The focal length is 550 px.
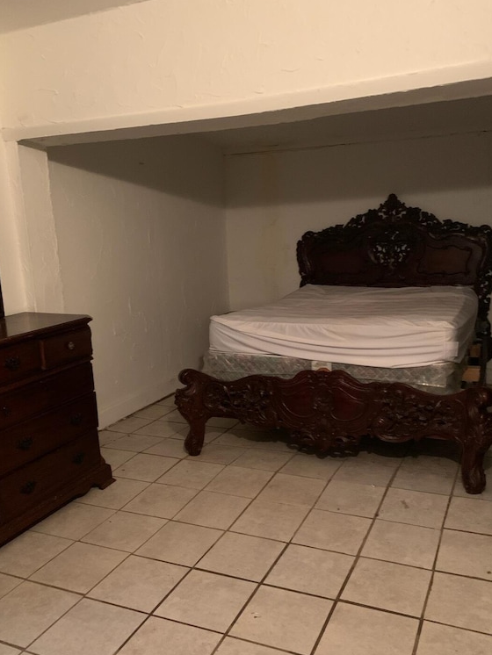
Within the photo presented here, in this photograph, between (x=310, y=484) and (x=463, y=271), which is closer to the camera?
(x=310, y=484)

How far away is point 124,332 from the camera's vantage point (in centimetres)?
416

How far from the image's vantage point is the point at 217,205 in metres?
5.51

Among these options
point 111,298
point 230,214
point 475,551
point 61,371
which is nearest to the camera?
point 475,551

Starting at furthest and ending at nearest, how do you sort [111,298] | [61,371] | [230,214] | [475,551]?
1. [230,214]
2. [111,298]
3. [61,371]
4. [475,551]

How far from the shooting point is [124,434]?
151 inches

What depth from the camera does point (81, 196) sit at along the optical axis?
3.70m

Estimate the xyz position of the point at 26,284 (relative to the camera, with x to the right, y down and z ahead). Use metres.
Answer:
(-1.26, -0.24, 3.20)

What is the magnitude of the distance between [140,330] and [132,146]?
139 centimetres

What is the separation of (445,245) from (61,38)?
3.28m

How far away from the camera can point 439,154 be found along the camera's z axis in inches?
185

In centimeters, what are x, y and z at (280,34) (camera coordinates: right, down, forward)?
(15, -122, 233)

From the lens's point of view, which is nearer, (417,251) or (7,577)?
(7,577)

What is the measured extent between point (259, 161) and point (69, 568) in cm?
422

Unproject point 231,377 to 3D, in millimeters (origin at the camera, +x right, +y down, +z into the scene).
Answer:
(-88, 310, 3366)

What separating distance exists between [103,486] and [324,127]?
3.28 m

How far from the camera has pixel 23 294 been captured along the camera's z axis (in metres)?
3.19

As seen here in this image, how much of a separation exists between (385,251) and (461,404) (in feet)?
7.79

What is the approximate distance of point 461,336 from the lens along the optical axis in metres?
3.20

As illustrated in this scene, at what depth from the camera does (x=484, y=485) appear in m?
2.73

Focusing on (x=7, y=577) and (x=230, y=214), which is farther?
(x=230, y=214)

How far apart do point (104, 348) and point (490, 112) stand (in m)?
3.40

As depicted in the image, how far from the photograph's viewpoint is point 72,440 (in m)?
2.82
